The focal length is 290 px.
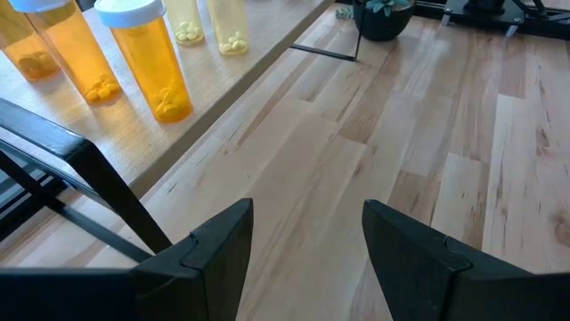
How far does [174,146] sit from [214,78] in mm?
62

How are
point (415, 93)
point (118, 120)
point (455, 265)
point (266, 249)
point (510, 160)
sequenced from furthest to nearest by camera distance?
point (415, 93), point (510, 160), point (266, 249), point (118, 120), point (455, 265)

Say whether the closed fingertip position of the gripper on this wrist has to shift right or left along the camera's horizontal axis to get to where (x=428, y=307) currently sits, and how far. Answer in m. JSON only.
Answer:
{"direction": "right", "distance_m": 0.024}

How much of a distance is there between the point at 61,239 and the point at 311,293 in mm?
249

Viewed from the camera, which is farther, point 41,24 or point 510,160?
point 510,160

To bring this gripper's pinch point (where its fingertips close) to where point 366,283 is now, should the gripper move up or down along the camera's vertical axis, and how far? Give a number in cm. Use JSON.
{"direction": "down", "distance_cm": 8.4}

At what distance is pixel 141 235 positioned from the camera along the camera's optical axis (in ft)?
0.497

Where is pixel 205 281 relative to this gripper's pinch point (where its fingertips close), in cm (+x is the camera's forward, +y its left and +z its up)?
(-5.3, 2.6, -0.4)

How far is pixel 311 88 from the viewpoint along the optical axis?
1.394ft

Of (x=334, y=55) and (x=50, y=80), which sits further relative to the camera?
(x=334, y=55)

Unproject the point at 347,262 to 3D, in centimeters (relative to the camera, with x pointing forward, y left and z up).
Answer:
(25.7, -5.4, -8.9)

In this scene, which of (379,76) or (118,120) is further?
(379,76)

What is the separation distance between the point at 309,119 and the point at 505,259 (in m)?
0.253

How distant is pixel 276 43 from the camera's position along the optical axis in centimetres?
21.7

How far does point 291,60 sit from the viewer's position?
1.572ft

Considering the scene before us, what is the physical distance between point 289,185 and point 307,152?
0.170ft

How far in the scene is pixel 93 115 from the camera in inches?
6.74

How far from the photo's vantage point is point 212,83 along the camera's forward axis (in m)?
0.186

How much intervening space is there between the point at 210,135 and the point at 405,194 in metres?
0.241

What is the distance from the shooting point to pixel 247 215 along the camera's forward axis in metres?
0.090

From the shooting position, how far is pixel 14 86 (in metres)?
0.195

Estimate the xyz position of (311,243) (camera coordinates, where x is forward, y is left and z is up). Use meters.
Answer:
(0.270, -0.023, -0.075)

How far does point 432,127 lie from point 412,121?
0.024 meters

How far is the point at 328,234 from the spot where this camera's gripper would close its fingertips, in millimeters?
175

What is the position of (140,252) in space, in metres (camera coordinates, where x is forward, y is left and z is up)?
(0.268, 0.137, -0.084)

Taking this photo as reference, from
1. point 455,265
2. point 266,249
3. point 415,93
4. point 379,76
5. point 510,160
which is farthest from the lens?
point 379,76

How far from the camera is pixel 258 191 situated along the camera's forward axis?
12.20 inches
